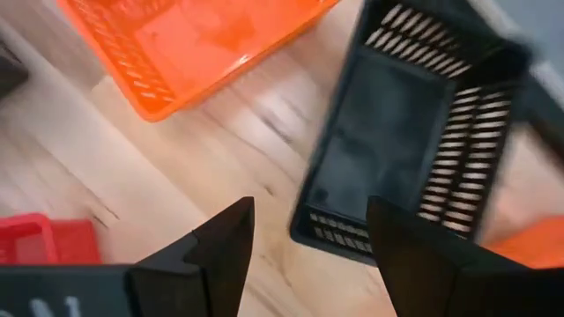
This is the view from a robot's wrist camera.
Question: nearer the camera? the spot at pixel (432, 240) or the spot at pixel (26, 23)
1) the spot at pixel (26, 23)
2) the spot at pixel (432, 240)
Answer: 2

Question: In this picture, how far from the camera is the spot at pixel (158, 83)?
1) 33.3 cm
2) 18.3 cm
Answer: 2

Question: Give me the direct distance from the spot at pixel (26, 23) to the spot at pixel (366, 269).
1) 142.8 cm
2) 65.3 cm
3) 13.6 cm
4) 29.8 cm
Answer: 4

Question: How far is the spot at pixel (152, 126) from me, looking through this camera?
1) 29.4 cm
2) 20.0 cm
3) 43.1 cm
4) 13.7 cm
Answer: 2

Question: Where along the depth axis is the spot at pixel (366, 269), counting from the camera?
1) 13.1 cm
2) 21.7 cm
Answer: 2

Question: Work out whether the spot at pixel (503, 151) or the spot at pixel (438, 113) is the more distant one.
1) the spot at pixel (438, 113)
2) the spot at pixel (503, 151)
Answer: 1

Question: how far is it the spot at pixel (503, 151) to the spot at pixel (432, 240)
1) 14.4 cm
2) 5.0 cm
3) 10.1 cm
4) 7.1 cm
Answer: 1

